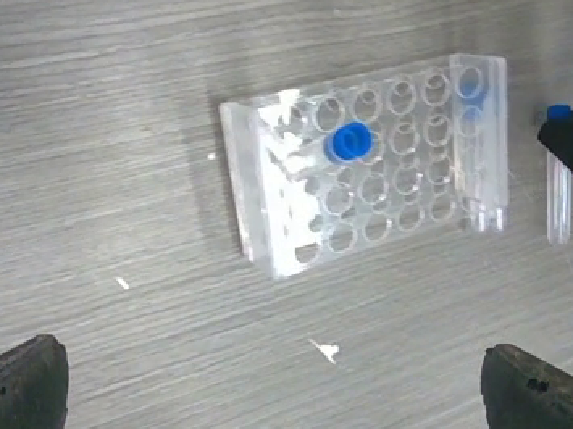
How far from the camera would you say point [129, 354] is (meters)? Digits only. 0.321
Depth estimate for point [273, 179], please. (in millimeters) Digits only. 315
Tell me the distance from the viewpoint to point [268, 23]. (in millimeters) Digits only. 314
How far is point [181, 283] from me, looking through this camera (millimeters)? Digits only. 324
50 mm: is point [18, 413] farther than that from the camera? yes
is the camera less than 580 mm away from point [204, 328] yes
